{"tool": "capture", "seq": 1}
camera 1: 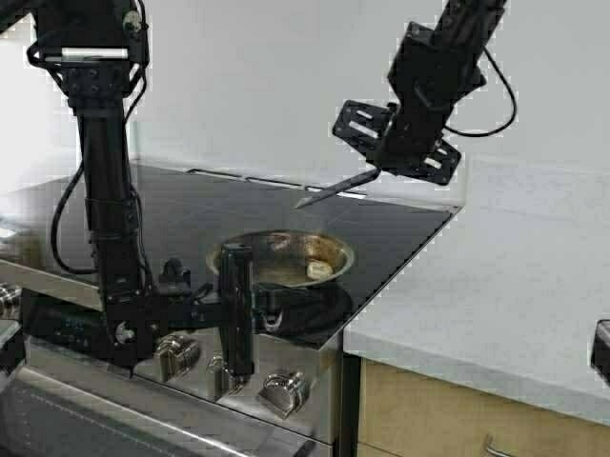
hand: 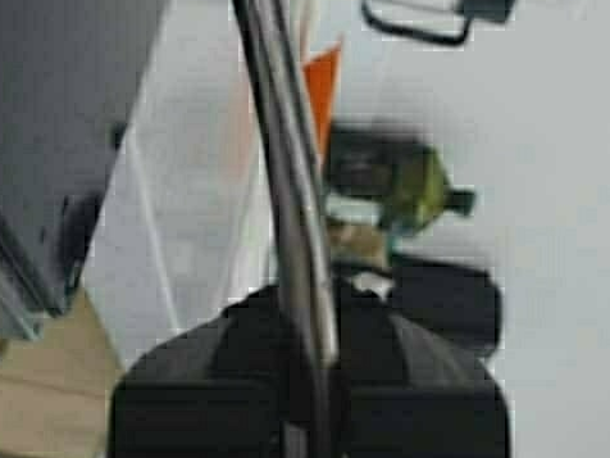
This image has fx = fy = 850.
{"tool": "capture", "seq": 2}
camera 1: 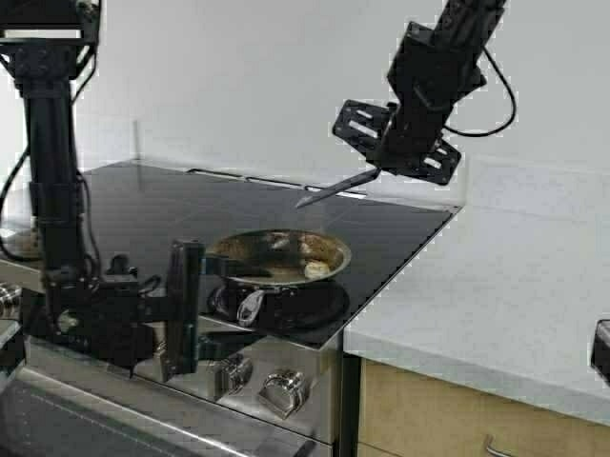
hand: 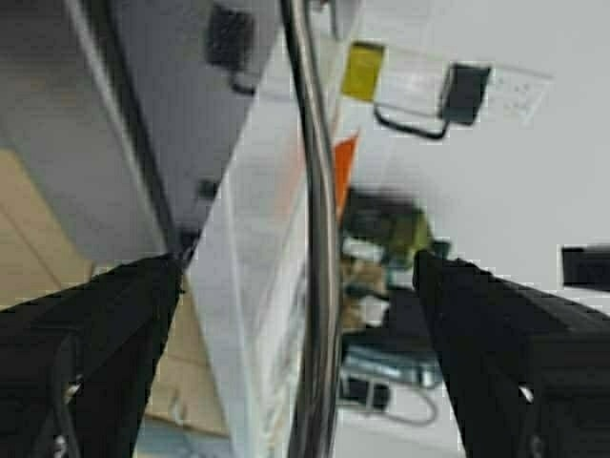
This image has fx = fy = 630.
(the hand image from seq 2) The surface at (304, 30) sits 0.18m from the camera.
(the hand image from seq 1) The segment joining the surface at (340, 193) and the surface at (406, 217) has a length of 0.11m.
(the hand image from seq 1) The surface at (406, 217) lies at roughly 1.28m from the camera.
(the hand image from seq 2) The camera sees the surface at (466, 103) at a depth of 0.85m.
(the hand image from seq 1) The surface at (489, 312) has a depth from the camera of 1.59m.
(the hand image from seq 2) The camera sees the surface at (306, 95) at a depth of 0.18m.
